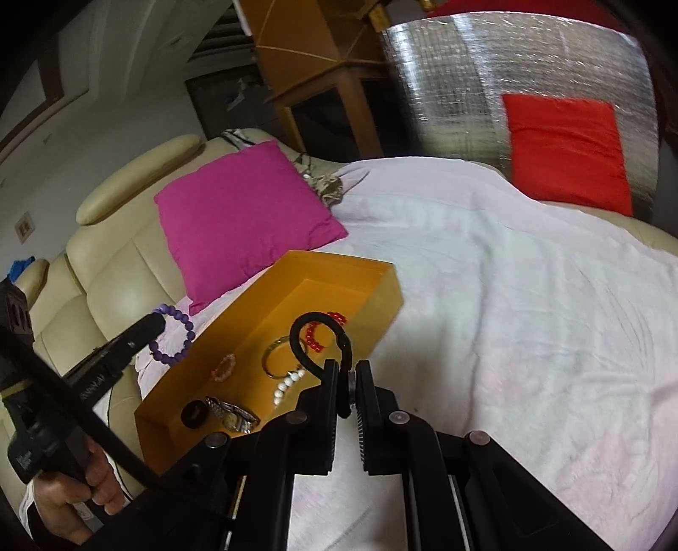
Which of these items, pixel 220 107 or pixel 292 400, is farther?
pixel 220 107

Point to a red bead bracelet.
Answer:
[318, 333]

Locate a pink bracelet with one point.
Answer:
(223, 367)

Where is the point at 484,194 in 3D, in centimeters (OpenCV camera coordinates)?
(28.8, -21.4, 44.7)

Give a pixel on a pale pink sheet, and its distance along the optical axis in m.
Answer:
(509, 276), 0.302 m

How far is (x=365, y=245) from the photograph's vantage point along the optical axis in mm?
477

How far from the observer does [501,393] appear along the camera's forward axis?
196 mm

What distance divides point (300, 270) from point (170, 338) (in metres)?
0.347

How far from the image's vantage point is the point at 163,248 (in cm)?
54.9

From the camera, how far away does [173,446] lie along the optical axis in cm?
25.7

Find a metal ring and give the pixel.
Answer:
(276,360)

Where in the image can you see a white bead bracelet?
[288,384]

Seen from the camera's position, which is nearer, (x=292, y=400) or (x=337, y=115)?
(x=292, y=400)

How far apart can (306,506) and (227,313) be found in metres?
0.278

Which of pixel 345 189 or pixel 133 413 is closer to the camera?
pixel 133 413

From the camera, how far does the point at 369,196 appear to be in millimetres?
596

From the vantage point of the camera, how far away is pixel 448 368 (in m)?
0.242

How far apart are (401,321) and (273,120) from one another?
172.91 inches

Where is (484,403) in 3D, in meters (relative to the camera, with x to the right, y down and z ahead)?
(0.127, 0.094, 0.197)

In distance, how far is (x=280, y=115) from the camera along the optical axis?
0.893 metres

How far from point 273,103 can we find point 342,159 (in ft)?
1.366

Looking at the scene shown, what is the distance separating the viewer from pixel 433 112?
75.2 cm
